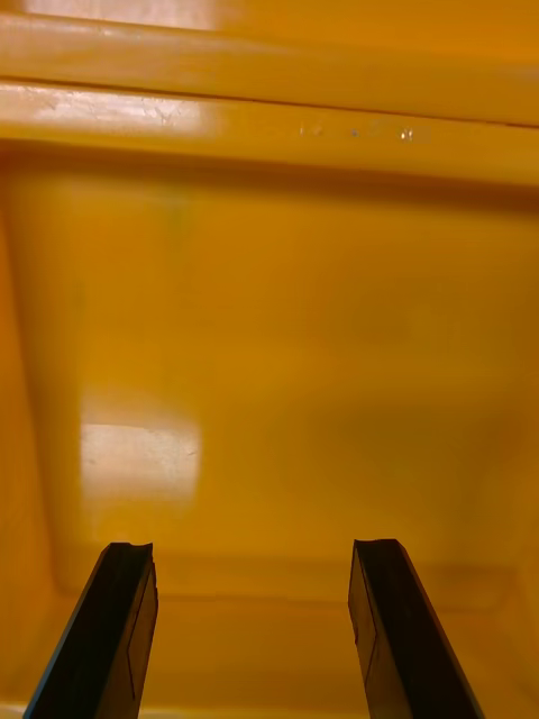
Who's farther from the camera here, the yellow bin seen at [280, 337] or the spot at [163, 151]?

the yellow bin seen at [280, 337]

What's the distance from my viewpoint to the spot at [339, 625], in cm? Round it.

28 cm

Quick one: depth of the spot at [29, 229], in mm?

199 mm

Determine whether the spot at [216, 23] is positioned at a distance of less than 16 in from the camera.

yes

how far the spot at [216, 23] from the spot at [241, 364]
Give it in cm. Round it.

15 cm

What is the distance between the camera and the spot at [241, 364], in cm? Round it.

23 cm

